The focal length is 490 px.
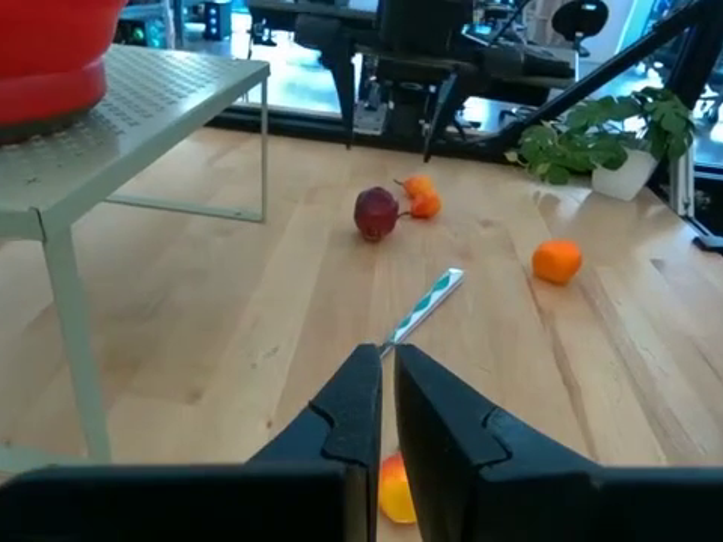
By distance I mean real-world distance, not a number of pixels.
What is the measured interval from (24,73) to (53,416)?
18.5cm

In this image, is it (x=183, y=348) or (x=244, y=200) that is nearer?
(x=183, y=348)

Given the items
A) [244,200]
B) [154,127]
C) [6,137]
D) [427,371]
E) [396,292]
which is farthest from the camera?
[244,200]

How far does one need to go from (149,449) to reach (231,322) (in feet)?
0.381

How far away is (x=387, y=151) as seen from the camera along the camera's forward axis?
2.389 ft

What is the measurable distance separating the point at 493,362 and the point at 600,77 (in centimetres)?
52.1

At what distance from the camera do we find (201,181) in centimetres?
56.6

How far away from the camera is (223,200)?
20.67 inches

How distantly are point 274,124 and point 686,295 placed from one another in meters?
0.573

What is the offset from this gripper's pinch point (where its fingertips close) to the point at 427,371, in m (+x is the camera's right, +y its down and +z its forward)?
(0.007, -0.002, -0.020)

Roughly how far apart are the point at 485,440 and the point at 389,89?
0.729m

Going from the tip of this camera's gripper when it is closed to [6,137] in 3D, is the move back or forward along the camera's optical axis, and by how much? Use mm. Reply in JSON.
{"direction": "forward", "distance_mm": 88}

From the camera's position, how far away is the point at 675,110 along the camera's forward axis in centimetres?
59.3

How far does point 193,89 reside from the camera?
31.5 cm

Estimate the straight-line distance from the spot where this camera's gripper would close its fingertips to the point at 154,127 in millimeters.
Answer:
195

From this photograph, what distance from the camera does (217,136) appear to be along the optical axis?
0.712 meters

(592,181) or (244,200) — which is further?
(592,181)

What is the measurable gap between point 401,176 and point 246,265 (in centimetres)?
29.4

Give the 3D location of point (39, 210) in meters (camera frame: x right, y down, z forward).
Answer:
(-0.109, -0.021, 0.159)

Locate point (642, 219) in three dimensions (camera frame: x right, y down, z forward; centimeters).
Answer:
(34.1, -6.3, 60.7)

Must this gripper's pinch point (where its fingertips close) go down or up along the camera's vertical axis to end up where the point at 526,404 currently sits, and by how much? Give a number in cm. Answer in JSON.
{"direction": "down", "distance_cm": 6.6}

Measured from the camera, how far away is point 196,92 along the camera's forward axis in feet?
1.011

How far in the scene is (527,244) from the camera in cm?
51.4

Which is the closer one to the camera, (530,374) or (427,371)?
(427,371)

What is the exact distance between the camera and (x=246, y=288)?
392 mm

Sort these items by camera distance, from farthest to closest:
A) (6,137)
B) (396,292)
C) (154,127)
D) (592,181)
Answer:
(592,181) > (396,292) > (154,127) > (6,137)

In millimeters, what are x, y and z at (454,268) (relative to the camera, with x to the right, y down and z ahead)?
(85, -2, 458)
